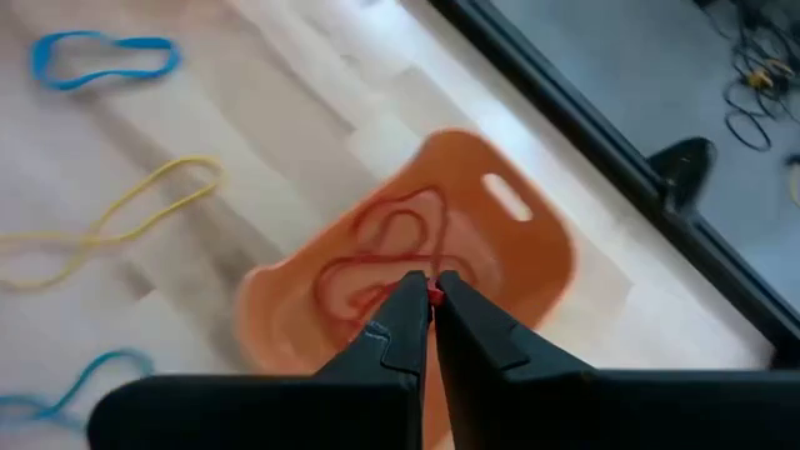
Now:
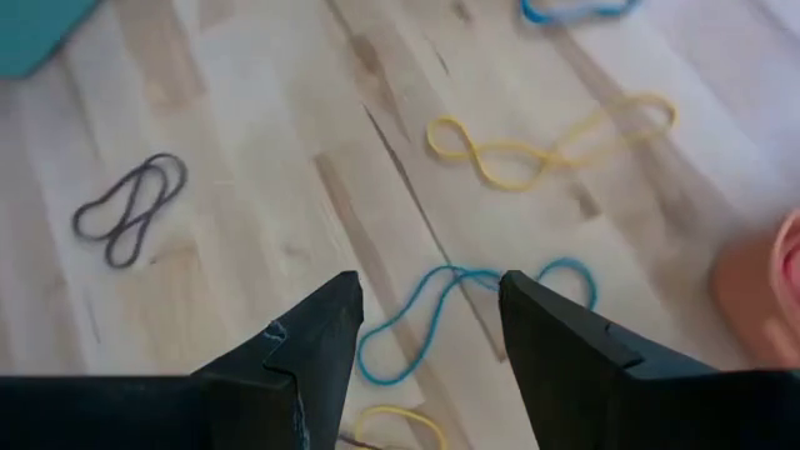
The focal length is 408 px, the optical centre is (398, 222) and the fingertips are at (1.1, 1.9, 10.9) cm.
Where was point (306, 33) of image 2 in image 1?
out of view
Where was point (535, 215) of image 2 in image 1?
[74, 308]
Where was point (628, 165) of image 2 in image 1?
[179, 230]
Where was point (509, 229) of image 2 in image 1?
[40, 334]
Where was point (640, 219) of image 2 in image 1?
[197, 283]
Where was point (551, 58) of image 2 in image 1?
[85, 129]
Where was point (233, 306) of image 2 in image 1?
out of view
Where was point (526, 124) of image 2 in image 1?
[58, 207]
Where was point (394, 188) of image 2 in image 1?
out of view
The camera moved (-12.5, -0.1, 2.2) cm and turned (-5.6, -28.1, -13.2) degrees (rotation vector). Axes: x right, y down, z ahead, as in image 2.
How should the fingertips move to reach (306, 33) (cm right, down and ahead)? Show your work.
Same point in image 1: out of view, so can't triangulate
Depth ≈ 27.3 cm
Right of the camera = (x - centre x) × depth / focal length = (306 - 398) × 27.3 / 408 = -6.2 cm
Down from the camera = (y - centre y) × depth / focal length = (33 - 222) × 27.3 / 408 = -12.6 cm
Offset = (right, down, depth) - fingertips = (-6.2, -12.6, 27.3) - (1.1, 1.9, 10.9) = (-7.3, -14.5, 16.4) cm
If I closed now, would that point be between the fingertips? no
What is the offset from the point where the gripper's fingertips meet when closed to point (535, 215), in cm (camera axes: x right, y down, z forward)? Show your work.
Same point in image 1: (74, 308)
Lens distortion: small
Corrected for the turn = (74, 308) rotated by (5.6, 28.1, 13.2) degrees = (319, 214)
Disparity in x = 319 - 535 = -216 px
Pixels from centre = 319 - 398 = -79 px
Depth = (focal length × move right - pixels from centre × move ahead) / disparity = (408 × (-12.5) - (-79) × 2.2) / (-216) = (-5100 - (-173.8)) / (-216) = -4926.2 / (-216) = 22.8 cm
Right of the camera = (x - centre x) × depth / focal length = (535 - 398) × 22.8 / 408 = 7.7 cm
Down from the camera = (y - centre y) × depth / focal length = (215 - 222) × 22.8 / 408 = -0.4 cm
Offset = (right, down, depth) - fingertips = (7.7, -0.4, 22.8) - (1.1, 1.9, 10.9) = (6.6, -2.3, 11.9) cm
If I closed now, would that point be between the fingertips? no
